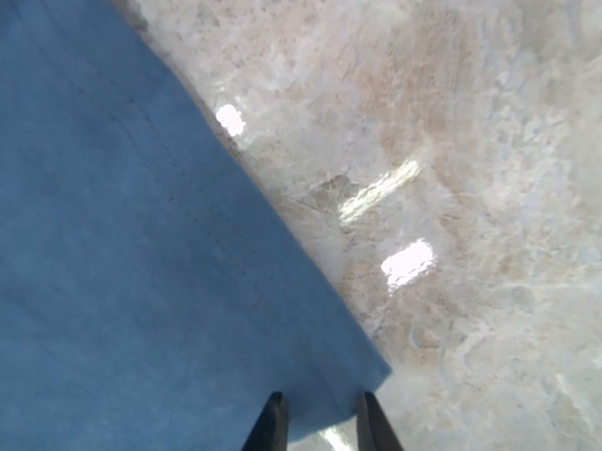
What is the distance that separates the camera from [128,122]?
0.085 metres

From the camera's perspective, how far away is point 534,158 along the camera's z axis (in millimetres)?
85

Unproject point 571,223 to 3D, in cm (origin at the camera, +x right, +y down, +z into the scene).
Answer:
(8.0, 0.0, 9.0)

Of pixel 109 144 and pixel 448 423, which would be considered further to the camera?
pixel 448 423

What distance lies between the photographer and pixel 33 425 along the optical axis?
0.110 m

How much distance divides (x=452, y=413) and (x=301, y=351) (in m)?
0.057

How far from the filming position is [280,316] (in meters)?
0.099

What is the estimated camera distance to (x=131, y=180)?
88 millimetres

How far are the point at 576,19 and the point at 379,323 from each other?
0.092m

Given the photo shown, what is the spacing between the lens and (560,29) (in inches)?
3.03

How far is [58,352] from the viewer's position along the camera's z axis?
103 mm

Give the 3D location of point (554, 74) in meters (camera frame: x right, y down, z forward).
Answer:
(0.066, -0.037, 0.080)

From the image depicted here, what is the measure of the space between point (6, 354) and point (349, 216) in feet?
0.348

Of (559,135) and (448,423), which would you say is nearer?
(559,135)

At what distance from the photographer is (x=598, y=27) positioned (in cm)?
7.6

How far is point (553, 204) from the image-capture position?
0.089m

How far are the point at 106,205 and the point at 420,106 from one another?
8.6 centimetres

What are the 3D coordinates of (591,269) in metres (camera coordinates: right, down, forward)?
(0.089, 0.013, 0.093)

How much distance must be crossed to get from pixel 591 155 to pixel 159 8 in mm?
117

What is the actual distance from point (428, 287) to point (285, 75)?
2.69 inches
